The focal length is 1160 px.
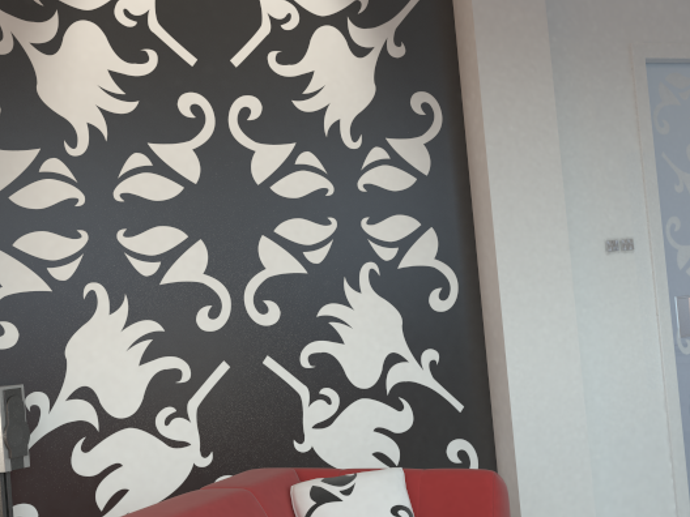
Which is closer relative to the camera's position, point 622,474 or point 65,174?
point 65,174

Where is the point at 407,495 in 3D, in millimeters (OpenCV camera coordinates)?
(212, 810, 3939)

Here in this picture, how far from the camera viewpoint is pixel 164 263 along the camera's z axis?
5070 millimetres

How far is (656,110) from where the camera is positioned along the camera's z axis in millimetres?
6114

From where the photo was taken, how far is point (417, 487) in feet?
13.1

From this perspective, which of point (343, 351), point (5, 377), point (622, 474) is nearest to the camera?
point (5, 377)

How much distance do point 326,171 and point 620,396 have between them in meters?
1.89

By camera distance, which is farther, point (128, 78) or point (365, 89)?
point (365, 89)

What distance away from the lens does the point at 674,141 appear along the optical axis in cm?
614

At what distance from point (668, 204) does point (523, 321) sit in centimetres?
126

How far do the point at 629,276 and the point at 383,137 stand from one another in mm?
1491

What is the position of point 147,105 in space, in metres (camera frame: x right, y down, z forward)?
(-0.85, -0.66, 5.11)

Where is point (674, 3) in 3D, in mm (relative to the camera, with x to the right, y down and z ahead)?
(1761, -1365, 6098)

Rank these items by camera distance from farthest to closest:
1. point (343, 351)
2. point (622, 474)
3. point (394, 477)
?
point (622, 474)
point (343, 351)
point (394, 477)

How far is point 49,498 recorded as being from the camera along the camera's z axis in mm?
4834

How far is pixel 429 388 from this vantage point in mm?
5435

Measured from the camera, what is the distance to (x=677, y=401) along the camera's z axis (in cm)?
588

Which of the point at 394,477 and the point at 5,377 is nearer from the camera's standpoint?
the point at 394,477

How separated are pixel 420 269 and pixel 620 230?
114cm

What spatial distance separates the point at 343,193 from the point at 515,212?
0.82 metres

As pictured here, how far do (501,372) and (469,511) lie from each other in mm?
1580

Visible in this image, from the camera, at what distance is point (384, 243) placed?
5.42 metres

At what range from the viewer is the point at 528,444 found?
5366 millimetres
